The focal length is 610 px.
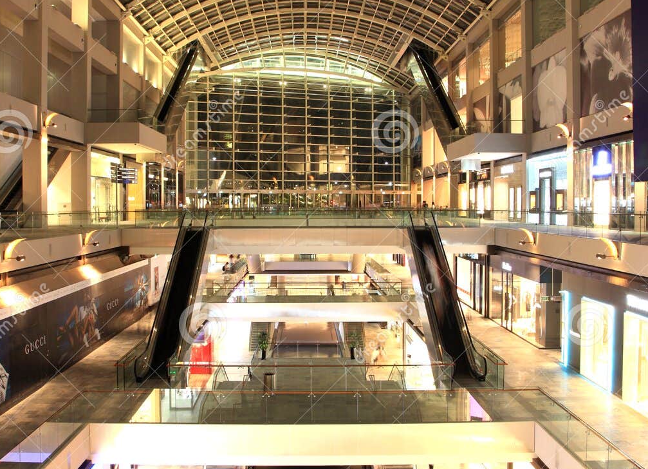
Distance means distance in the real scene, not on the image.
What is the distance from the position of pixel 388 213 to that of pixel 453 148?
885 cm

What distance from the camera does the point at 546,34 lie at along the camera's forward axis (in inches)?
977

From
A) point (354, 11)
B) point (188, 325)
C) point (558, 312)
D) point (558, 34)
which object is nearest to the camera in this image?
point (188, 325)

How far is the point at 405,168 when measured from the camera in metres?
49.7

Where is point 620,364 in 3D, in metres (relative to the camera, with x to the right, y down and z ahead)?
(6.84, 3.01, 14.28)

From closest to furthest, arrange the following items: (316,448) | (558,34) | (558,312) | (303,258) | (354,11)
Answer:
1. (316,448)
2. (558,312)
3. (558,34)
4. (354,11)
5. (303,258)

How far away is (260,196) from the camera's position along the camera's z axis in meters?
45.7

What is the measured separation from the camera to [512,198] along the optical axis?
28969mm

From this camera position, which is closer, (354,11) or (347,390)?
(347,390)

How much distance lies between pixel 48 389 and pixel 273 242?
859 cm

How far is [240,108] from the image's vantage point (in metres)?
45.4

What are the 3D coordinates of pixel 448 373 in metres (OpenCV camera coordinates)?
(2.57, 2.89, 12.67)

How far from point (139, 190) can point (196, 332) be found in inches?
752

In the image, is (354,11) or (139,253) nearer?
(139,253)

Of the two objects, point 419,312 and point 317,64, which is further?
point 317,64

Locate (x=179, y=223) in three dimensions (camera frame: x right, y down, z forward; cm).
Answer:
(-479, -35, 1989)

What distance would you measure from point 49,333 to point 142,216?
239 inches

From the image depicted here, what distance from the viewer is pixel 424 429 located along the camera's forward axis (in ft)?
37.8

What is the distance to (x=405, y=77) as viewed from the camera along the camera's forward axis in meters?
45.4

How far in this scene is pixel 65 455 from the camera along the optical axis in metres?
9.98

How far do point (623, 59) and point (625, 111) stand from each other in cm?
190

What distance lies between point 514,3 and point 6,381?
82.0 feet

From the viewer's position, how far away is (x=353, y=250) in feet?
72.1
